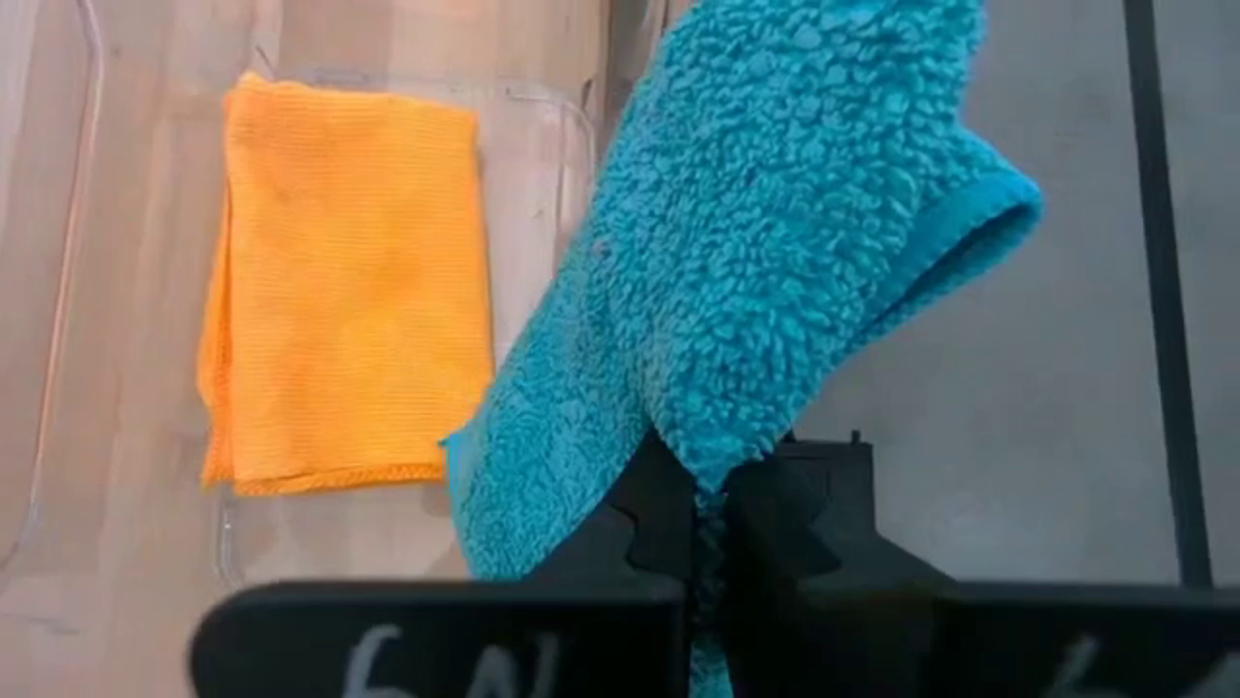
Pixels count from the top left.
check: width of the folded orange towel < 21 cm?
Yes

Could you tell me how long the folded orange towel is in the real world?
~15.3 cm

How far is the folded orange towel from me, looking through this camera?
~23.9 cm

